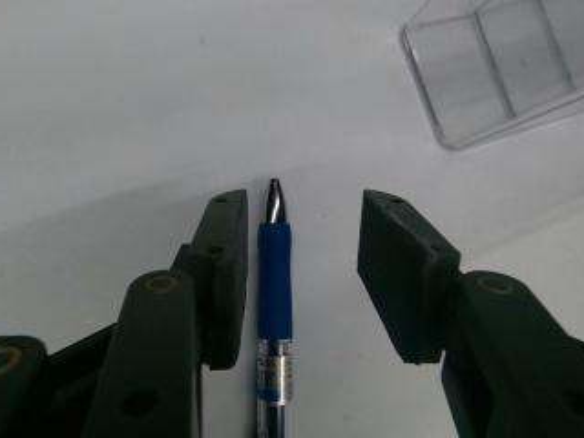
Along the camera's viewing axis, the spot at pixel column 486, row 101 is 18.4 centimetres out.
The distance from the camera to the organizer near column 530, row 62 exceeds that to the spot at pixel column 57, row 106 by 6.4 centimetres.
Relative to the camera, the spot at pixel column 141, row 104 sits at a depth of 13.8 centimetres.
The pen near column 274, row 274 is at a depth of 13.4 centimetres.
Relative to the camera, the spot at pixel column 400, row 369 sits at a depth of 15.4 centimetres.
